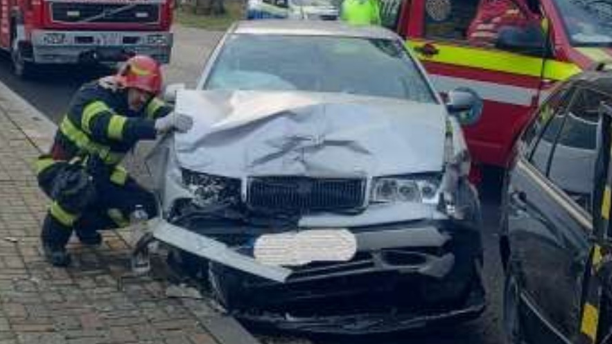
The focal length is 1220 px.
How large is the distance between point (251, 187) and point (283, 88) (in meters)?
1.41

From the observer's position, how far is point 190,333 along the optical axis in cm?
594

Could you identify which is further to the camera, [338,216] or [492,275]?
[492,275]

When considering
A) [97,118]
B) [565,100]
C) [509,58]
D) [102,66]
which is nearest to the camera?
[565,100]

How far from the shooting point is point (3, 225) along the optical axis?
8019 mm

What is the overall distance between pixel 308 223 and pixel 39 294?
1.54m

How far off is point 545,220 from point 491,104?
449 centimetres

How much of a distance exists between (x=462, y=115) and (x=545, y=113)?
12.9 feet

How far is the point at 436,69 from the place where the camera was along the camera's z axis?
408 inches

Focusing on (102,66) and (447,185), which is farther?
(102,66)

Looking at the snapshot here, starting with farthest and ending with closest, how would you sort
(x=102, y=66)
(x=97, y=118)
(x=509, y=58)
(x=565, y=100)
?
1. (x=102, y=66)
2. (x=509, y=58)
3. (x=97, y=118)
4. (x=565, y=100)

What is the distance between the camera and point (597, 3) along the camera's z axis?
9484 millimetres

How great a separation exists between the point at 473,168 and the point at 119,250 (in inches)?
144

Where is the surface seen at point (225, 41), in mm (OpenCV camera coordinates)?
(-535, -867, 8074)

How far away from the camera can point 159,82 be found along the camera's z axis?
7099mm

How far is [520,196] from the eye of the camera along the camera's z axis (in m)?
5.84

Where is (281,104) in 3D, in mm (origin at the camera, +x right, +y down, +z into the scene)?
(-135, -368, 6585)

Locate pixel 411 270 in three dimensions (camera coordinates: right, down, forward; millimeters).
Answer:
(518, 484, 6063)

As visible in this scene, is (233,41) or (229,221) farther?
(233,41)

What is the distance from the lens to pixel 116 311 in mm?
6250

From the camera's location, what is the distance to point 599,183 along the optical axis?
4579mm

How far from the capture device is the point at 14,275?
6780 mm

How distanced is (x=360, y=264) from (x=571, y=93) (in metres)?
1.30
